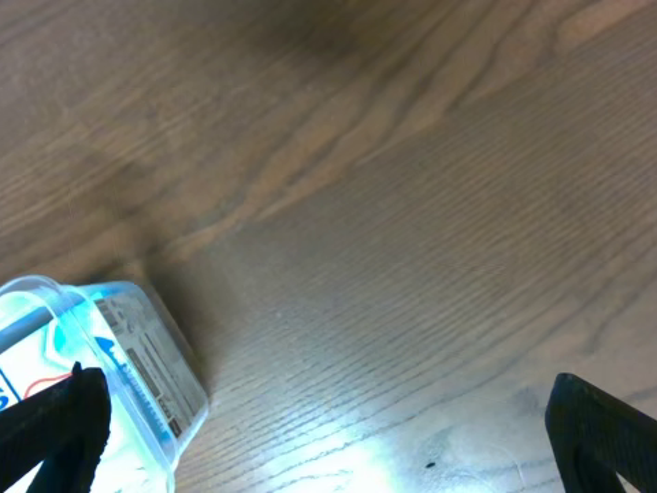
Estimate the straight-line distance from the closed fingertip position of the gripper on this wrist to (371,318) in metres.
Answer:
0.203

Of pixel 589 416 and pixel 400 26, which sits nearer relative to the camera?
pixel 589 416

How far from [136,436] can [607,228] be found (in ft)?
0.986

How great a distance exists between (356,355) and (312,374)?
0.106 feet

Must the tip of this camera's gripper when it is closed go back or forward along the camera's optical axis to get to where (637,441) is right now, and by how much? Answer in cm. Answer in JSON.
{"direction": "back", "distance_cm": 2.6}

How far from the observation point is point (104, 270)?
30.7cm

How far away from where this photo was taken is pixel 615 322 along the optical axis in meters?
0.285

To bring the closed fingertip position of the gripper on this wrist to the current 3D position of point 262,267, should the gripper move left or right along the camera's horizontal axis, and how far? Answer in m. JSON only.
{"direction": "left", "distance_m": 0.044}

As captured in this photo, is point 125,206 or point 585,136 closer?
point 585,136

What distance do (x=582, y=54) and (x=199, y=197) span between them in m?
0.266

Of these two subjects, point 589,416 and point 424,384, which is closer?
point 589,416

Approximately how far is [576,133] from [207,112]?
24.2cm

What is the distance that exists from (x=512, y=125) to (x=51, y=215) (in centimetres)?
31.8

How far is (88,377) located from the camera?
0.292ft

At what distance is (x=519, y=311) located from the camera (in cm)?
28.8

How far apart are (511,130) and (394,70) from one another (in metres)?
0.085

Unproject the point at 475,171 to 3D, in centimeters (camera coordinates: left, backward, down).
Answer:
(-9.5, -28.7, -4.8)

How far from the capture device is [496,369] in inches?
11.44

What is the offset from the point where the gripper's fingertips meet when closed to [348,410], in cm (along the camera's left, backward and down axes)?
(-1.4, -20.3, 7.5)

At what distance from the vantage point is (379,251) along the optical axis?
293 mm

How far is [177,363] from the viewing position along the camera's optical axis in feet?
0.937

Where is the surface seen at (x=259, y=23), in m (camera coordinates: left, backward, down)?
(0.046, -0.294, -0.148)

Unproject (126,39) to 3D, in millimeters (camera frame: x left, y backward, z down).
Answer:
(138, -300, -142)

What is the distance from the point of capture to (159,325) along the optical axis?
0.292 metres

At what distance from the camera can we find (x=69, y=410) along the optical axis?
0.267 feet
